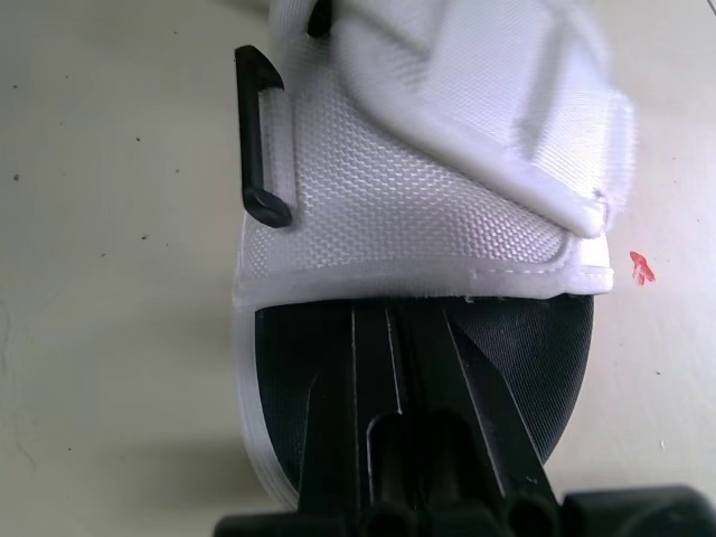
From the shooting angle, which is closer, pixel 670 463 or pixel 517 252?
pixel 517 252

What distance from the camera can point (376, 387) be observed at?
6.4 cm

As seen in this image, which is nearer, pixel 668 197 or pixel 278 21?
pixel 278 21

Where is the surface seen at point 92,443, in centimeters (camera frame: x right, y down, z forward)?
(-6.0, 3.9, 9.7)

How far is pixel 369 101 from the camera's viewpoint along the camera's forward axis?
8.4 cm

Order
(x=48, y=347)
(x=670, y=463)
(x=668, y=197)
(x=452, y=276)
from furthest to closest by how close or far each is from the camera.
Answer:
(x=668, y=197) → (x=670, y=463) → (x=48, y=347) → (x=452, y=276)

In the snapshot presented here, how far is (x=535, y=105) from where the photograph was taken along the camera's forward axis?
94 mm

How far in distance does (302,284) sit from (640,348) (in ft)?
0.386

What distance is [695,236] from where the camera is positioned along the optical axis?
166 mm

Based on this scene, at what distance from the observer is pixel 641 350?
0.141 meters

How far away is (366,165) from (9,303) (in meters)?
0.089

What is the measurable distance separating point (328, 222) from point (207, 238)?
0.149 ft

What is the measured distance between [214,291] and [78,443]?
0.044 m

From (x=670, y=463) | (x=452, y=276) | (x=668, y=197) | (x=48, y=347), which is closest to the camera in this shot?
(x=452, y=276)

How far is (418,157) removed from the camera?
0.084 m

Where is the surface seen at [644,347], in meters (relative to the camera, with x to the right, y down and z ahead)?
(0.093, 0.025, 0.142)

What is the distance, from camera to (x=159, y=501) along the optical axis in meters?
0.095

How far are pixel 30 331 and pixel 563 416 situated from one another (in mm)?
129

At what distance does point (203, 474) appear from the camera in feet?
0.325

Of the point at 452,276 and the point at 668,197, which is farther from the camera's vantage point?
the point at 668,197

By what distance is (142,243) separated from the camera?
0.374ft

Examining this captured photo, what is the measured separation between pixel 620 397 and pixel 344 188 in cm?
10.9

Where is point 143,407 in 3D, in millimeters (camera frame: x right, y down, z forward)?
(-50, 32, 101)
